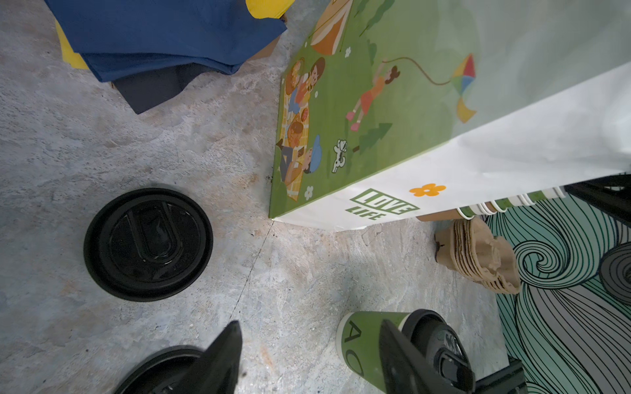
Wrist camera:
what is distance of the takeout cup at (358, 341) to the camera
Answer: Maybe 24.7 centimetres.
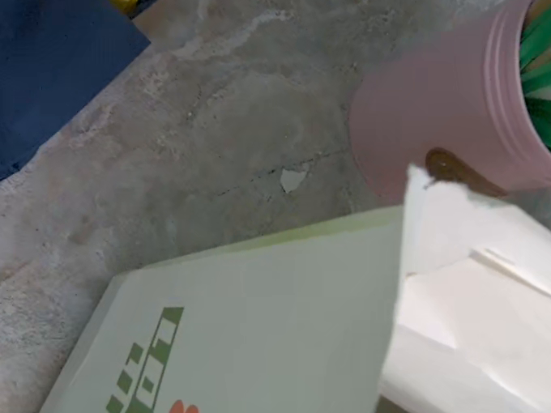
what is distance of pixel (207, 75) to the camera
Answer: Maybe 36.0 centimetres.
